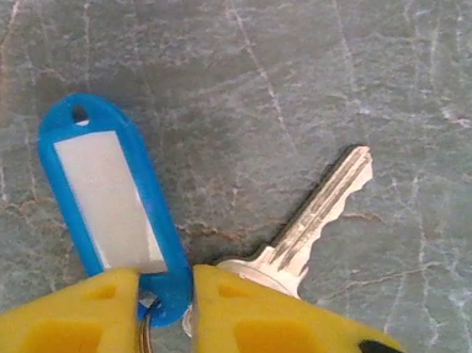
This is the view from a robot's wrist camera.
Suppose the blue key tag at column 95, row 159 and the silvery-tan key at column 279, row 267 swapped positions. From the camera's view, which side of the blue key tag at column 95, row 159 would the silvery-tan key at column 279, row 267 sit on, left or right?
left

Suppose the wrist-camera picture is spun 180 degrees. Of the silvery-tan key at column 279, row 267 or the blue key tag at column 95, row 159, which ends up closer to the image's top?
the silvery-tan key

With a gradient filter shading the lower part of the frame, which of the blue key tag at column 95, row 159 or the silvery-tan key at column 279, row 267 receives heavier shading?
the silvery-tan key

If this photo were cut into a left photo and a right photo, which one, left or right, would the blue key tag at column 95, row 159 mostly fit into?
left

